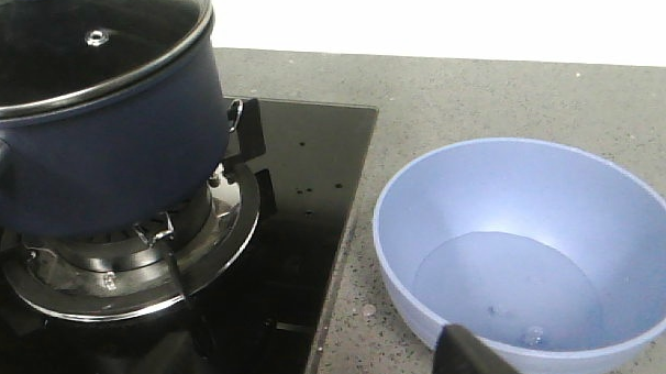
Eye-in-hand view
Where should a highlight box go to cover the light-blue bowl @ (528,242), left or right? Right
Viewed in portrait after an anticlockwise quarter-turn, does the light-blue bowl @ (528,242) lie toward the bottom or top? Top
